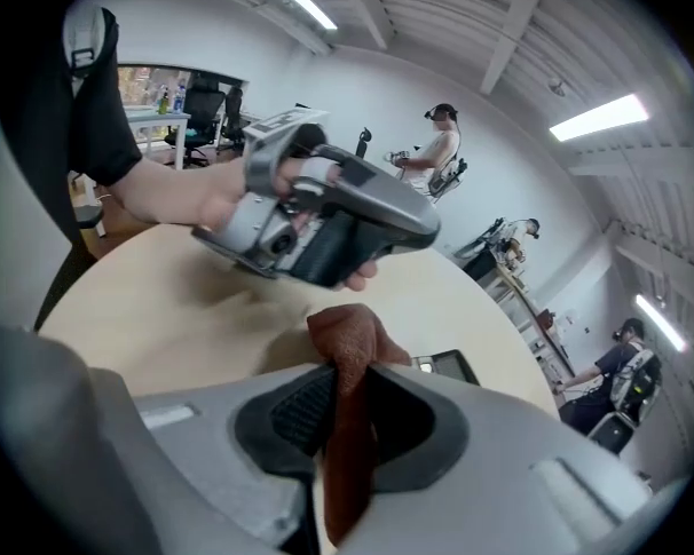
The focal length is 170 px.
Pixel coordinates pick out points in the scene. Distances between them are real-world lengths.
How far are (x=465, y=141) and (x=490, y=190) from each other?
84.2 cm

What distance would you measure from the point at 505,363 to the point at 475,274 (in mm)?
2311

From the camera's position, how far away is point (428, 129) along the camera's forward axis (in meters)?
2.006

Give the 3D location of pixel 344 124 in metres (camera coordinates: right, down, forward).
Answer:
(-0.081, -2.769, 2.512)

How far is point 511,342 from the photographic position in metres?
0.358

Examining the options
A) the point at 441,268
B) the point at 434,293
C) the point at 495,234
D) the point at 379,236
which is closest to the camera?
the point at 379,236

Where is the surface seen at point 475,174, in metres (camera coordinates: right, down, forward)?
(1.934, -1.572, 1.996)

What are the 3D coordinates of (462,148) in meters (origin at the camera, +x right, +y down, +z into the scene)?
(1.703, -1.953, 1.915)

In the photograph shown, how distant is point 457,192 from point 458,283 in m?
2.664

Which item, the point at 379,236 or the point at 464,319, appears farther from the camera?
the point at 464,319

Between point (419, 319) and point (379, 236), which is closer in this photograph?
point (379, 236)

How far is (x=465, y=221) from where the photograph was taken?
2382 mm

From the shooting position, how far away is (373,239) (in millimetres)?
134

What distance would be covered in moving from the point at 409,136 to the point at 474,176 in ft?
3.927

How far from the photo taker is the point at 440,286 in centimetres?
37.4

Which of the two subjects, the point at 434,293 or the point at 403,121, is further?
the point at 403,121

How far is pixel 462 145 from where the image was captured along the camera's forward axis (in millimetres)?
1899

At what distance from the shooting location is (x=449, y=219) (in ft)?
8.172

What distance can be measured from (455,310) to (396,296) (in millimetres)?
168

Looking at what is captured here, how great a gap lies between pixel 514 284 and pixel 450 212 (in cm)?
149.8

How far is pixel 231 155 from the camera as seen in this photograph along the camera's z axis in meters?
2.443

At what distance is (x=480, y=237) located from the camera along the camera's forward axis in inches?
81.12

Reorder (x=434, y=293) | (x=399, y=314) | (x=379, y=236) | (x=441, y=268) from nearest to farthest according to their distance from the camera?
1. (x=379, y=236)
2. (x=399, y=314)
3. (x=434, y=293)
4. (x=441, y=268)
